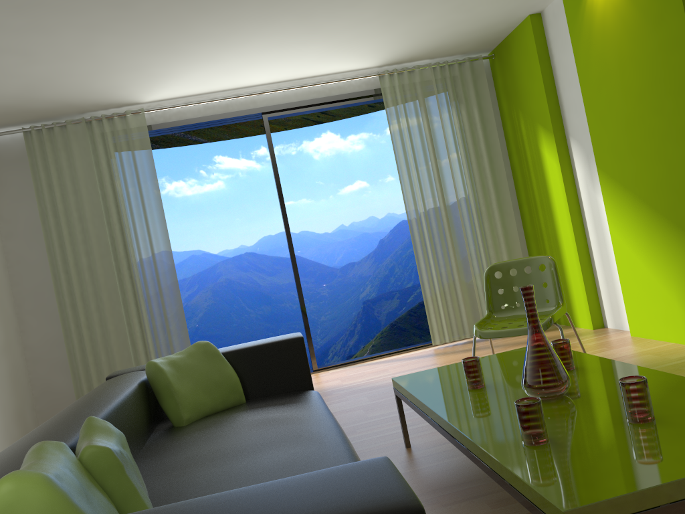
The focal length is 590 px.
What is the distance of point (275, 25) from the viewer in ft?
13.4

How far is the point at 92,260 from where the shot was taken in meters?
5.07

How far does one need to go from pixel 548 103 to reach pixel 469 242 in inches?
55.5

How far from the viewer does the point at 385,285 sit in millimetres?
11659

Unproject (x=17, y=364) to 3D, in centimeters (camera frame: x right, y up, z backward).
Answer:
(-269, -89, -492)

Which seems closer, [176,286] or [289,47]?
[289,47]

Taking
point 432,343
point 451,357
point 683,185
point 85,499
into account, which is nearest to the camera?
point 85,499

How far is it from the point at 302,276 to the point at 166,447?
931 centimetres

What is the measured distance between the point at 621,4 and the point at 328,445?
11.0 ft

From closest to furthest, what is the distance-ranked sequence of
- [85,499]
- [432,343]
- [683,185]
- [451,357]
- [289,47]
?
[85,499]
[683,185]
[289,47]
[451,357]
[432,343]

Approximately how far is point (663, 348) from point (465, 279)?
6.44ft

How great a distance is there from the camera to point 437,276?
5.45m

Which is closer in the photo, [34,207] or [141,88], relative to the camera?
[141,88]

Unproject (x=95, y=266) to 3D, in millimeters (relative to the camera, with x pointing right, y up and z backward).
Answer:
(-2103, -77, -5048)

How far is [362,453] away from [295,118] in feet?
31.3

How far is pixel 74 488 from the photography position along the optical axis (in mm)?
1140

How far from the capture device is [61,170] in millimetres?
5067

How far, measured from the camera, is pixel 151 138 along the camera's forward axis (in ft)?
36.4

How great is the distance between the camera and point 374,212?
11662mm

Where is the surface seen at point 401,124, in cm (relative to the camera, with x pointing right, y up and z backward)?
(55, 123, -551)

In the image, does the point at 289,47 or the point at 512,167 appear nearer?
the point at 289,47

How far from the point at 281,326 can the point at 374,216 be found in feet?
9.23

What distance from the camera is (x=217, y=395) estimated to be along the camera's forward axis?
2.80m
